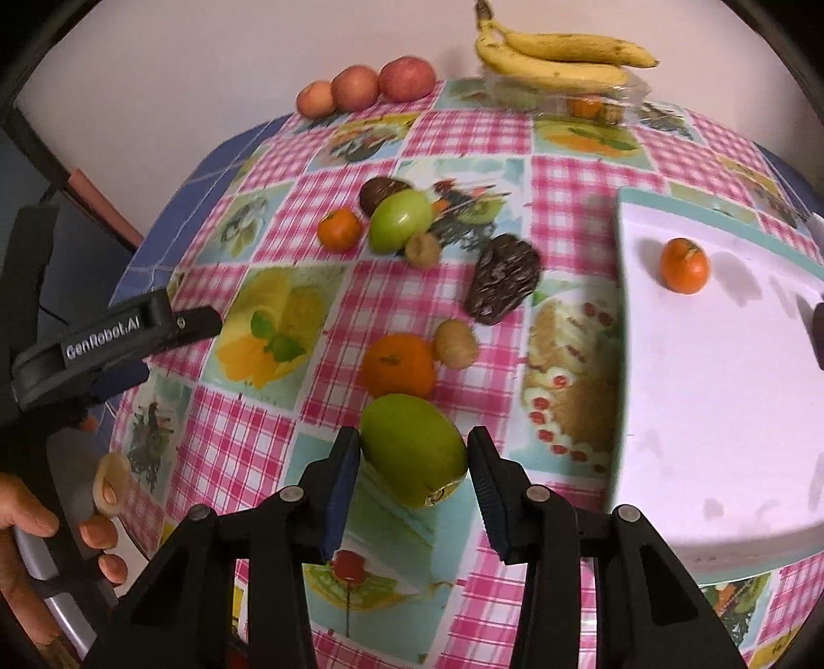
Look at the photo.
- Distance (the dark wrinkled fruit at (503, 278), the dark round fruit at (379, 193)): 122 mm.
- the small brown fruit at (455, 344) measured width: 24 mm.
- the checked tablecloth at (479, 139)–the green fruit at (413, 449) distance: 285 mm.
